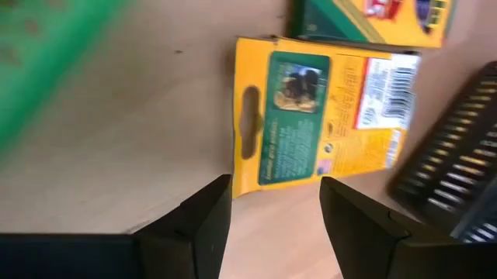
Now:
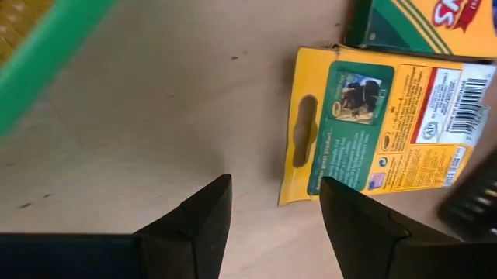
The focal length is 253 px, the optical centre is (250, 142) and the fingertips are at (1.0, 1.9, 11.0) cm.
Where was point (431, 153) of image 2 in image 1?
[371, 138]
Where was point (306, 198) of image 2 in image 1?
[257, 188]
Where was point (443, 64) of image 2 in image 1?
[374, 54]
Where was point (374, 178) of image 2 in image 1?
[321, 164]
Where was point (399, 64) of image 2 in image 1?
[334, 54]
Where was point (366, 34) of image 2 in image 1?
[303, 25]
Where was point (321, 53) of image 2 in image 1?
[259, 43]
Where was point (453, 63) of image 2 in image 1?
[383, 53]
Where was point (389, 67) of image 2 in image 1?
[325, 56]
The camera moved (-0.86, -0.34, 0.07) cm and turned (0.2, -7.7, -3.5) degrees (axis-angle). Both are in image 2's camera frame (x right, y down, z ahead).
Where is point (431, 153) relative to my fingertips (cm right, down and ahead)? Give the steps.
Same point in image 1: (371, 138)
Lens distortion: small, but the shift is too small to rely on once the turn is undone
Depth by eye ≈ 14.0 cm
Right of the camera ≈ 10.2 cm
Down from the camera ≈ 0.6 cm
From the fingertips = (right, down, depth) − fingertips = (10.2, 0.6, 14.0) − (1.0, 1.9, 11.0) = (9.2, -1.3, 3.0) cm
Between the fingers? no
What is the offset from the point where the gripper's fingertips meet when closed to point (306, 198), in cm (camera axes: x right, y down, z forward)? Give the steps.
Same point in image 1: (257, 188)
Lens distortion: small
With the camera's turn undone = (257, 188) rotated by (-0.2, 7.7, 3.5) degrees = (288, 191)
Disparity in x = 288 − 306 = -18 px
Pixels from centre = 288 − 250 = 38 px
Depth = (focal length × move right − pixels from centre × move ahead) ÷ disparity = (253 × (-0.86) − 38 × 0.07) ÷ (-18) = (-217.58 − 2.66) ÷ (-18) = -220.24 ÷ (-18) = 12.2 cm
Right of the camera = (x − centre x) × depth ÷ focal length = (306 − 250) × 12.2 ÷ 253 = 2.7 cm
Down from the camera = (y − centre y) × depth ÷ focal length = (198 − 142) × 12.2 ÷ 253 = 2.7 cm
From the fingertips = (right, down, depth) − fingertips = (2.7, 2.7, 12.2) − (1.0, 1.9, 11.0) = (1.7, 0.8, 1.2) cm
Between the fingers? maybe
